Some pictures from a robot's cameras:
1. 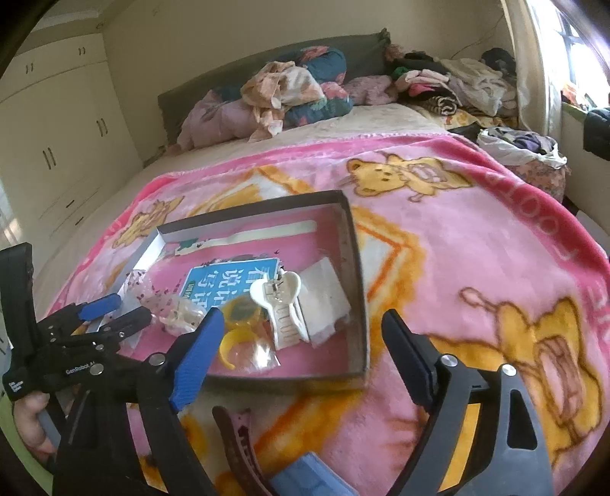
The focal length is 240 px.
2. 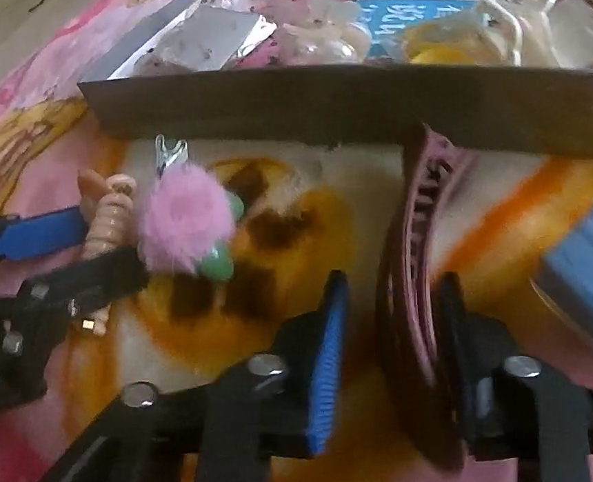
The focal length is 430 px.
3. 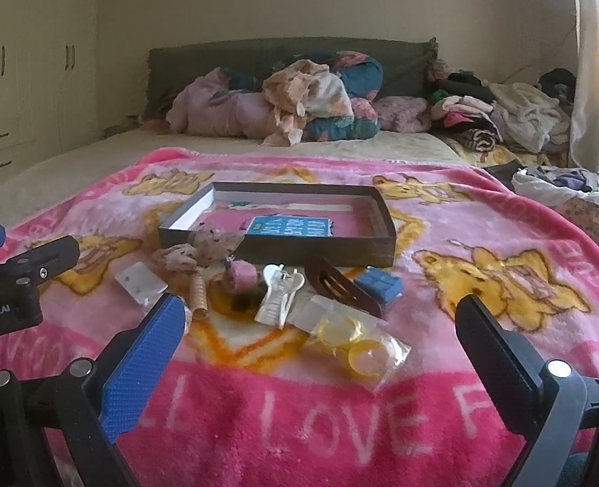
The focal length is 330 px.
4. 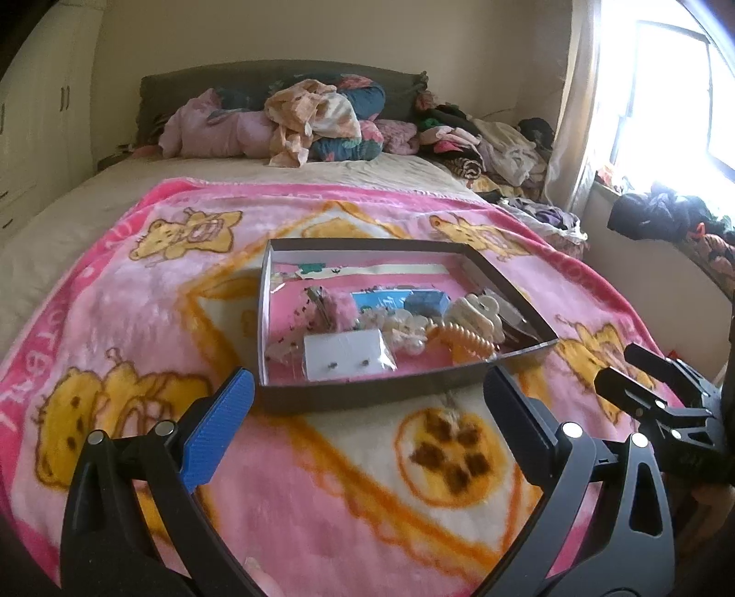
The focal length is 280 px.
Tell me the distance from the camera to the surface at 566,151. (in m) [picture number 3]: ~1.327 m
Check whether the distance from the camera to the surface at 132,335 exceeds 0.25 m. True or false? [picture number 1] false
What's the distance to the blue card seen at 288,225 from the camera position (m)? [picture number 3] ~0.498 m
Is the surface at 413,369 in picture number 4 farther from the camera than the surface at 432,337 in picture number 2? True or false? true
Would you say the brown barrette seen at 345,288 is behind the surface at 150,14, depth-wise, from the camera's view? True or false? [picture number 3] false
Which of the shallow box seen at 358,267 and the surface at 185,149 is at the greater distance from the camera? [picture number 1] the surface at 185,149
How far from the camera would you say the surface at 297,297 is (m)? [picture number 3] ~0.339 m
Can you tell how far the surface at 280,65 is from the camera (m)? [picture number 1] ~0.890 m
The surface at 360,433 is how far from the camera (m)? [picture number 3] ~0.200 m
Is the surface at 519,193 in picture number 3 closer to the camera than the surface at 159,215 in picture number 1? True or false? false
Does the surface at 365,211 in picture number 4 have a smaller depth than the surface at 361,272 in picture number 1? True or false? false
